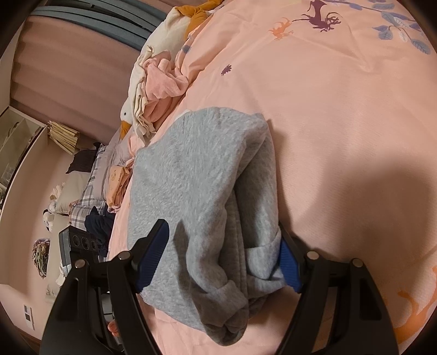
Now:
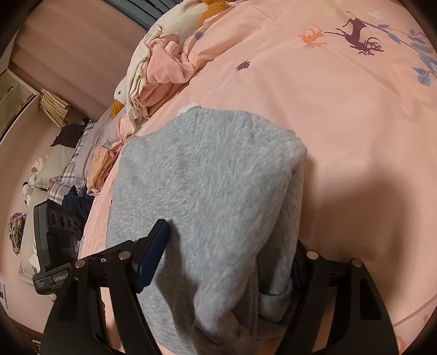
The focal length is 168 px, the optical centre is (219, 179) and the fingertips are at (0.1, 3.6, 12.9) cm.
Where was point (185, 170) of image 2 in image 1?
[180, 162]
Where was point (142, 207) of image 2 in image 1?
[152, 200]
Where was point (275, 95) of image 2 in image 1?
[252, 89]
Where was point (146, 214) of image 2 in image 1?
[155, 205]
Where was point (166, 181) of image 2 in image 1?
[168, 174]
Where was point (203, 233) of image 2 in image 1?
[193, 203]
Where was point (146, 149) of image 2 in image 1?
[153, 156]
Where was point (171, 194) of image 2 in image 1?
[171, 183]
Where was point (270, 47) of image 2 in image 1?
[247, 48]
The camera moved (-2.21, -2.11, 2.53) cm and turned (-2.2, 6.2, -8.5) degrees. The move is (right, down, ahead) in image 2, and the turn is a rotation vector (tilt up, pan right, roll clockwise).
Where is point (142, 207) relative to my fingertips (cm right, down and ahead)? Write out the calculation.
Same point in image 1: (152, 200)
Lens distortion: too large to triangulate
Estimated depth ≈ 14.3 cm
Right of the camera ≈ -7.1 cm
Down from the camera ≈ 2.7 cm
From the fingertips = (right, down, depth) − fingertips = (-7.1, 2.7, 14.3) − (0.1, 3.6, 12.9) = (-7.2, -0.9, 1.4) cm
If I closed now, would that point be between the fingertips? no
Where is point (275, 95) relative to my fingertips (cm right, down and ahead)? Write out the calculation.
Same point in image 1: (252, 89)
Lens distortion: significant, but it mostly cancels in the depth
Corrected for the turn = (252, 89) rotated by (2.2, -6.2, 8.5) degrees = (247, 87)
Shift in x = 247 − 275 = -28 px
Pixels from centre = 247 − 219 = 28 px
Depth = (focal length × move right − pixels from centre × move ahead) / shift = (168 × (-2.21) − 28 × 2.53) / (-28) = (-371.28 − 70.84) / (-28) = -442.12 / (-28) = 15.8 cm
Right of the camera ≈ 6.0 cm
Down from the camera ≈ -9.0 cm
From the fingertips = (right, down, depth) − fingertips = (6.0, -9.0, 15.8) − (0.1, 3.6, 12.9) = (5.9, -12.6, 2.9) cm
If I closed now, would that point be between the fingertips? no
